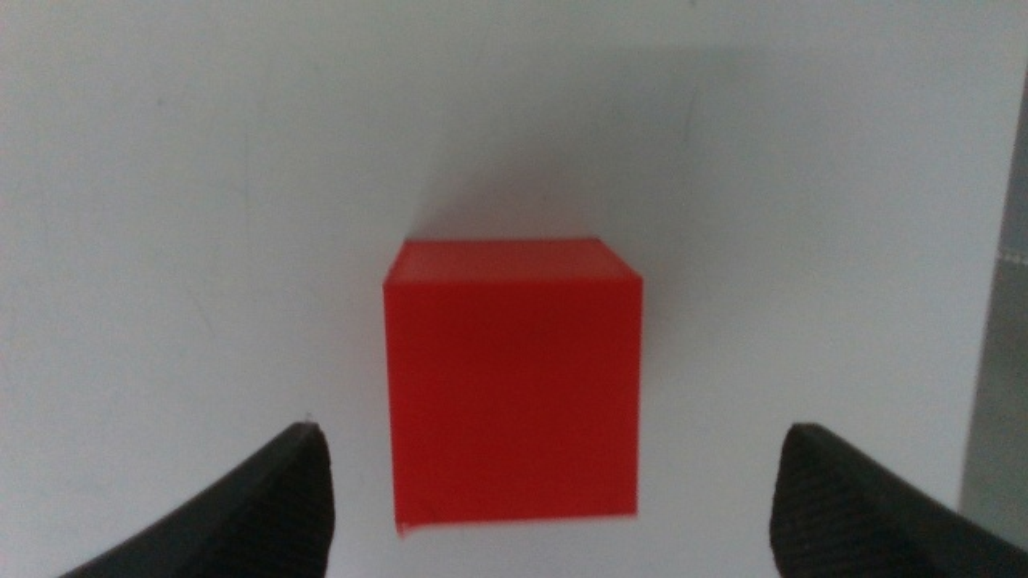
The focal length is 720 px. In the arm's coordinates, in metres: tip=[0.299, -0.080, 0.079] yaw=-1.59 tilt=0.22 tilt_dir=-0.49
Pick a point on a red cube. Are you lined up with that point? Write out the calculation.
Red cube: pixel (513, 378)
Spot straight below the gripper: (533, 444)
Gap right in the image ≈ -0.004 m
Gap up in the image ≈ 0.014 m
Image right, in the arm's axes = (cos(yaw), sin(yaw)) = (cos(-1.59), sin(-1.59)) = (-0.019, -1.000)
Image up, in the arm's axes = (-sin(yaw), cos(yaw)) = (1.000, -0.019)
Move = gap right · image right + gap up · image up = -0.004 · (-0.019, -1.000) + 0.014 · (1.000, -0.019) = (0.014, 0.004) m
Target = tip + move = (0.299, -0.080) + (0.014, 0.004) = (0.313, -0.076) m
Length of the move = √(0.014² + 0.004²) = 0.015 m
Lined up (within 0.02 m)? 0.015 < 0.02, so yes
